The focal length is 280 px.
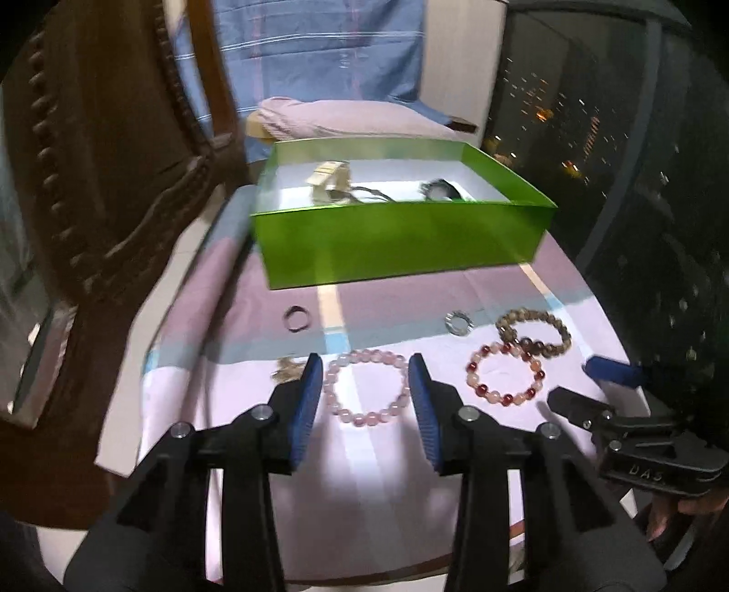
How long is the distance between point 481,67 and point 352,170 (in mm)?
1038

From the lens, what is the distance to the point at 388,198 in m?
0.34

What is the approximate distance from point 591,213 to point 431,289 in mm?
777

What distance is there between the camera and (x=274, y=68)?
70.3 centimetres

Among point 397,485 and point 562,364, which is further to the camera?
point 562,364

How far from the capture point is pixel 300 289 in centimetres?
22.8

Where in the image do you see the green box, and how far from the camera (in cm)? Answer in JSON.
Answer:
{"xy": [401, 241], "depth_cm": 21.5}

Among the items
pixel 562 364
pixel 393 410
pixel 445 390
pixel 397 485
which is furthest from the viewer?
pixel 562 364

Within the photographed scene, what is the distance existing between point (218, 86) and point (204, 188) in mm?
145

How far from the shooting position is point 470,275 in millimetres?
251

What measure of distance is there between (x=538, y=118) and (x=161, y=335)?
119.5cm

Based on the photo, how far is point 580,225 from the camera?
670mm

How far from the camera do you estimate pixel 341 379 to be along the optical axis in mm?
172

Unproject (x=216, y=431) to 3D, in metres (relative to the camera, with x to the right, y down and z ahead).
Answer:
(-0.048, 0.046, 0.072)

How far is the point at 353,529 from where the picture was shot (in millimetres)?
104

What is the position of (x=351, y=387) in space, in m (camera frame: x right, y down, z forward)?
(-0.008, 0.061, 0.168)

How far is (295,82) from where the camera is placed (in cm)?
76.0

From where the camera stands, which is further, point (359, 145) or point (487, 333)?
point (359, 145)

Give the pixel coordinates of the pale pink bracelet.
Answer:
[367,386]
